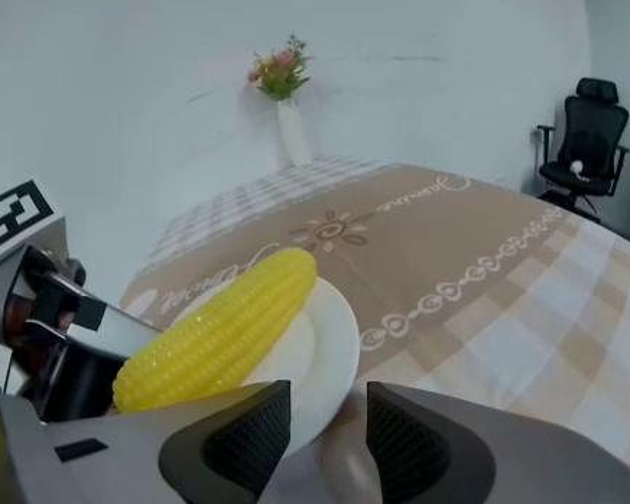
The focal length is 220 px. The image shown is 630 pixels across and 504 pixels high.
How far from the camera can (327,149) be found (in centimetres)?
73.9

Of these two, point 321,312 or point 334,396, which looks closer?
point 334,396

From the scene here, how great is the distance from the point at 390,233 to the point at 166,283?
30.3cm

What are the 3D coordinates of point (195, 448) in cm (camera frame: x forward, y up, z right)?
(4.1, -5.0, -3.3)

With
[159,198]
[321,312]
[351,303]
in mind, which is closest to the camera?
[321,312]

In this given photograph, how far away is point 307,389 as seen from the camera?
108 mm

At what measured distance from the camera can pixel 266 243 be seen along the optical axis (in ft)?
0.935

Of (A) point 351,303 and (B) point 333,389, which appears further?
(A) point 351,303

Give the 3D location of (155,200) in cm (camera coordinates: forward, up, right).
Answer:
(62.5, 17.5, -51.3)

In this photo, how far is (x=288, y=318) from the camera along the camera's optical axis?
0.443ft

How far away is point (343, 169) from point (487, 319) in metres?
0.469

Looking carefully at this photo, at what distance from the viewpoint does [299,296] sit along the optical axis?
14.1 cm

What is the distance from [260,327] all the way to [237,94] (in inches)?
28.35

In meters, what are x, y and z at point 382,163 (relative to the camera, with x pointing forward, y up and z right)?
(0.477, 0.206, 0.152)

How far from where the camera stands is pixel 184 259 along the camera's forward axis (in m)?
0.331

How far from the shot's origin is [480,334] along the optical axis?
10.6 cm

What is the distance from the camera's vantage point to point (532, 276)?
0.404 feet

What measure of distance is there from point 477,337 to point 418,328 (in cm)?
3.8

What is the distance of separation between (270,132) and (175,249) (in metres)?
0.479

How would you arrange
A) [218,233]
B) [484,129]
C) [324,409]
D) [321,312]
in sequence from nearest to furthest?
[324,409]
[321,312]
[218,233]
[484,129]

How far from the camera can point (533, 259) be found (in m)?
0.136

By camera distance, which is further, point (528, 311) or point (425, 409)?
point (528, 311)

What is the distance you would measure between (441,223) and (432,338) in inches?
5.83
